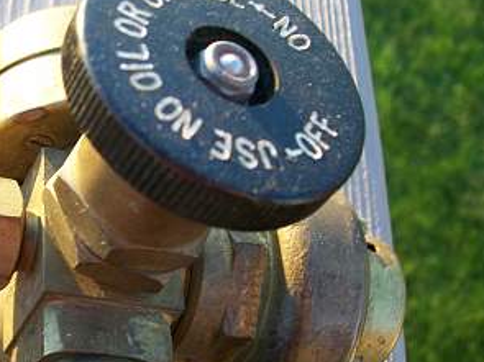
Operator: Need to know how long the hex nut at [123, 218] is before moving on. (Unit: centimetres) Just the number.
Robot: 2.6
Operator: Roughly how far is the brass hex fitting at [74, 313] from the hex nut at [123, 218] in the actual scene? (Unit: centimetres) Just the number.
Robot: 2.2
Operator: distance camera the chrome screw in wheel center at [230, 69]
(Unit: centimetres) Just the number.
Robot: 26.9
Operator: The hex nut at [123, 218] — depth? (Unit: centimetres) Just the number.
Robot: 28.6
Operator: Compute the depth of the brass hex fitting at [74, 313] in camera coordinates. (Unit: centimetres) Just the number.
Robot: 29.9
